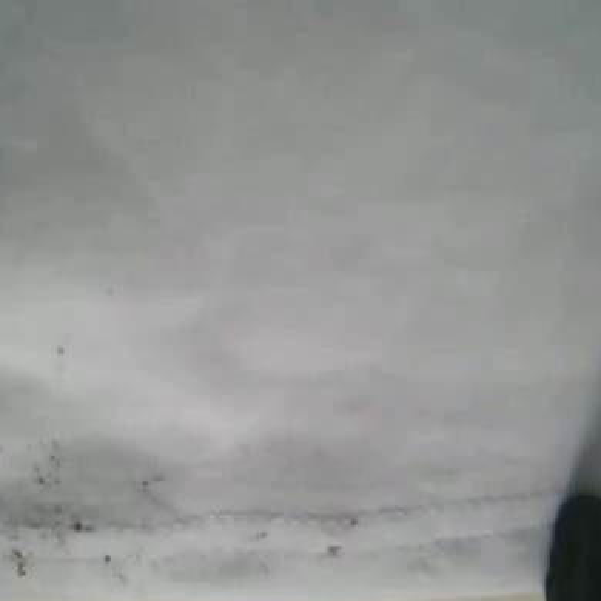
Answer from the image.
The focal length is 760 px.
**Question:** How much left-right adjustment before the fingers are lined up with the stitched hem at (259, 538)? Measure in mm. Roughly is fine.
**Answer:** 1 millimeter to the right

